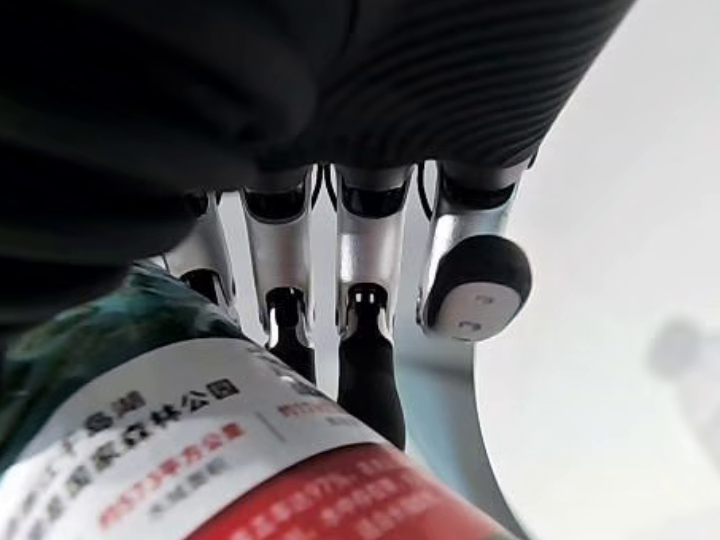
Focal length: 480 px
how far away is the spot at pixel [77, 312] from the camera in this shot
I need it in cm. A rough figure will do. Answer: 8
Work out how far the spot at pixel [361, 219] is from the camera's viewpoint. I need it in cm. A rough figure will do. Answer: 12
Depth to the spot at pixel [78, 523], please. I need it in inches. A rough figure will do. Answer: 2
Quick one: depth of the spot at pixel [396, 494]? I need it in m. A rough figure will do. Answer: 0.06
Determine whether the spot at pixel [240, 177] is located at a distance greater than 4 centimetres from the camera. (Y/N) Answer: Y
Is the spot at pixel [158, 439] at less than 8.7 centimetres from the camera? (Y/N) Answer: Y
